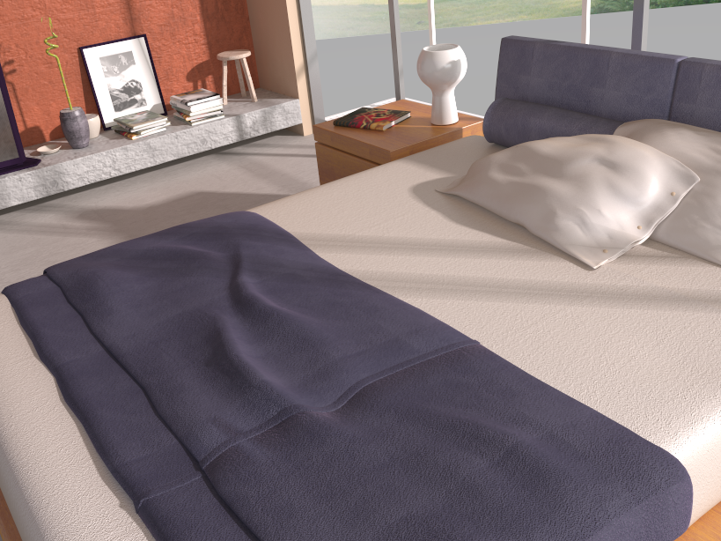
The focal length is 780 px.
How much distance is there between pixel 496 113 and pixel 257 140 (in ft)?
9.24

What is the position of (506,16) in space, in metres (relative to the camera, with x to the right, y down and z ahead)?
(3.98, -6.91, 21.27)

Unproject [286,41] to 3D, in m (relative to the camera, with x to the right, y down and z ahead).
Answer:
(-0.51, -1.57, 5.36)

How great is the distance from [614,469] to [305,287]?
3.37 ft

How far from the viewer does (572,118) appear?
2.87 meters

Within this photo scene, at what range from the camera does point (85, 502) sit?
154 cm

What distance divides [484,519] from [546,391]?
426 millimetres

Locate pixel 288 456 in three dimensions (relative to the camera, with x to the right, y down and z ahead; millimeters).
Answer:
(-144, 372, 1559)

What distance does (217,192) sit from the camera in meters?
4.73

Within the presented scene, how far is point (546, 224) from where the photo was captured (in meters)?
2.37

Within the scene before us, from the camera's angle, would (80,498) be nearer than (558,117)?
Yes

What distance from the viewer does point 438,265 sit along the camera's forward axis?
2312mm

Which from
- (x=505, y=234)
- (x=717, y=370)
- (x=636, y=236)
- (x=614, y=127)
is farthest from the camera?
(x=614, y=127)

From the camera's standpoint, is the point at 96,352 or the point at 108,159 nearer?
the point at 96,352

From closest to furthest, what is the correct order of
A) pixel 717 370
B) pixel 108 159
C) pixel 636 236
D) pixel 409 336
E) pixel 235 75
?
pixel 717 370
pixel 409 336
pixel 636 236
pixel 108 159
pixel 235 75

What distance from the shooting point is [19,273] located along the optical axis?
3.94 m

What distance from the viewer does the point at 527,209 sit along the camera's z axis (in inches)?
95.7

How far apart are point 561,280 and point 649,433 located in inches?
25.9

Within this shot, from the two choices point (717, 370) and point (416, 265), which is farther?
point (416, 265)

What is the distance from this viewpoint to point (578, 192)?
2.37 metres

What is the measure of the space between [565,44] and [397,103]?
1141 mm

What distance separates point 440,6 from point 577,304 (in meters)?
20.6

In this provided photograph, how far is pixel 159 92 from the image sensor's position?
5.39 metres
